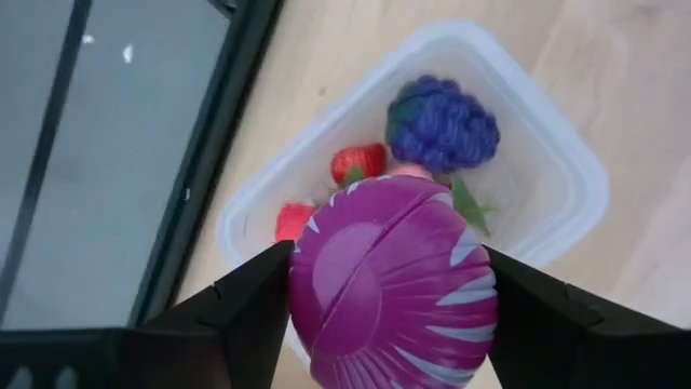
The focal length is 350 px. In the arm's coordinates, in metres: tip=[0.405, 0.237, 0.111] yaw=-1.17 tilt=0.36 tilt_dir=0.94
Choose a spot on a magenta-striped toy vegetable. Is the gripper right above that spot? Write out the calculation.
Magenta-striped toy vegetable: at (391, 283)
Where the gripper would land: (380, 258)
Offset right in the image ≈ 0.006 m
Offset up in the image ≈ 0.002 m
Image right, in the arm's axes = (cos(yaw), sin(yaw)) = (cos(-1.17), sin(-1.17)) = (0.390, -0.921)
Image up, in the arm's axes = (-sin(yaw), cos(yaw)) = (0.921, 0.390)
Move = offset right × image right + offset up × image up = 0.006 × (0.390, -0.921) + 0.002 × (0.921, 0.390) = (0.004, -0.005) m
Goal = tip + move = (0.405, 0.237) + (0.004, -0.005) = (0.409, 0.232) m
Distance to move = √(0.004² + (-0.005)²) = 0.006 m
Lined up (within 0.02 m)? 0.006 < 0.02, so yes
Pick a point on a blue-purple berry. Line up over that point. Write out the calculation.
Blue-purple berry: at (443, 122)
Where the gripper would land: (380, 258)
Offset right in the image ≈ 0.023 m
Offset up in the image ≈ 0.052 m
Image right, in the arm's axes = (cos(yaw), sin(yaw)) = (cos(-1.17), sin(-1.17)) = (0.390, -0.921)
Image up, in the arm's axes = (-sin(yaw), cos(yaw)) = (0.921, 0.390)
Move = offset right × image right + offset up × image up = 0.023 × (0.390, -0.921) + 0.052 × (0.921, 0.390) = (0.057, -0.001) m
Goal = tip + move = (0.405, 0.237) + (0.057, -0.001) = (0.462, 0.236) m
Distance to move = √(0.057² + (-0.001)²) = 0.057 m
Already lined up (within 0.02 m)? 0.057 ≥ 0.02, so no
